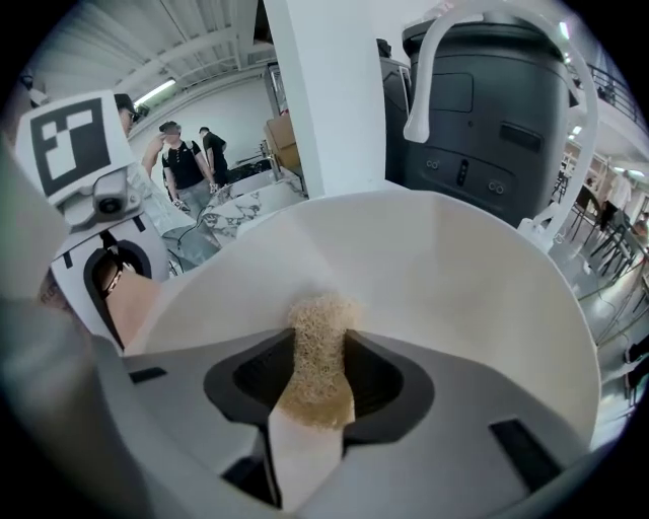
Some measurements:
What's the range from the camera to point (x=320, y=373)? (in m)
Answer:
Around 0.102 m.
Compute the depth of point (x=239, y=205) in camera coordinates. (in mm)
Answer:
It's 592 mm away.
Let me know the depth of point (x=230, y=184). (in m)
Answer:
The camera is 0.859 m from point (x=230, y=184).
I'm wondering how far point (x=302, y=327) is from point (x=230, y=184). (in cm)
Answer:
I'd say 108.5 cm.
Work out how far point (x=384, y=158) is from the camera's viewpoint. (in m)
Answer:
0.447 m, roughly.
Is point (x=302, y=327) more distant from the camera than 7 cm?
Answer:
Yes.
